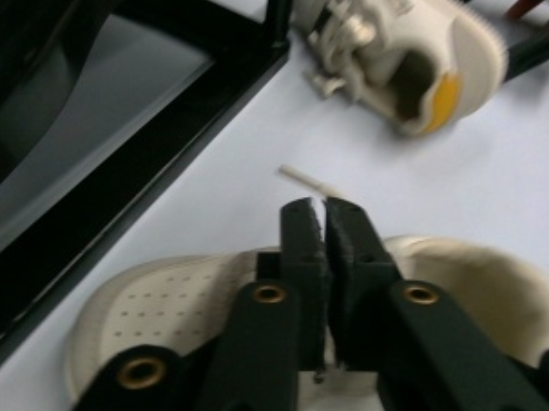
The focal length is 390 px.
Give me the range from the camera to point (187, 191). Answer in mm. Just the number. 205
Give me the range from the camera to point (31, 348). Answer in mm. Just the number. 156
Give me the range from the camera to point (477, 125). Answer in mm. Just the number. 262
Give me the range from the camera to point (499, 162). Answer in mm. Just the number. 246
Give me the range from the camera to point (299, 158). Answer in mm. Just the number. 226
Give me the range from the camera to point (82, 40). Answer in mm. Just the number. 112
